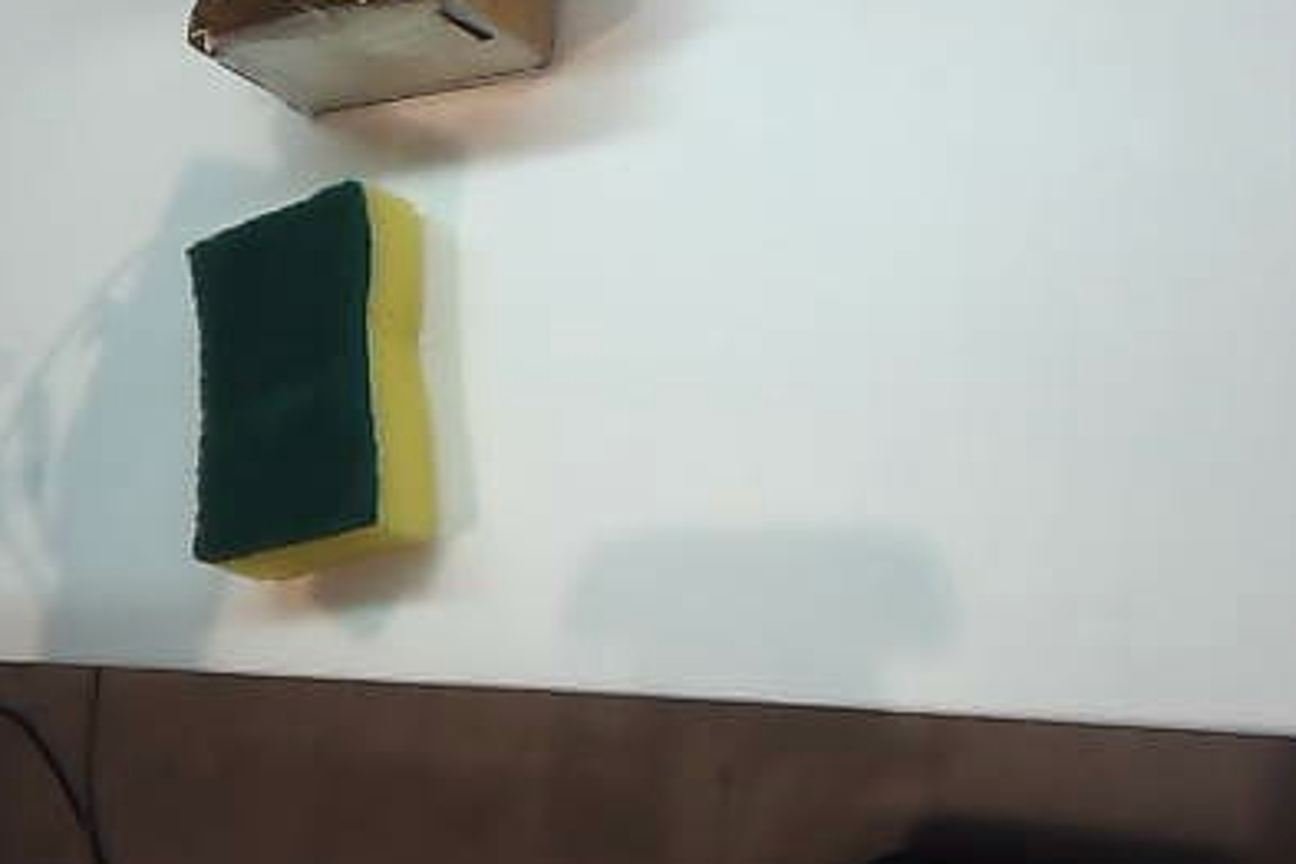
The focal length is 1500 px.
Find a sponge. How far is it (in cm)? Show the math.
Position in the image: (311, 387)
Edge pixels: (307, 200), (316, 569)
Apparent size = √((316 − 307)² + (569 − 200)²) = 369 px
Real size ≈ 10.7 cm
Depth = focal length × real size / apparent size = 1500 × 10.7 / 369 = 43.5 cm
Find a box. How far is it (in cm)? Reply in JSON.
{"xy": [453, 18], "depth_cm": 40.6}
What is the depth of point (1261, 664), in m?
0.299
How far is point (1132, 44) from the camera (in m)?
0.333
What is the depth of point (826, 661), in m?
0.352
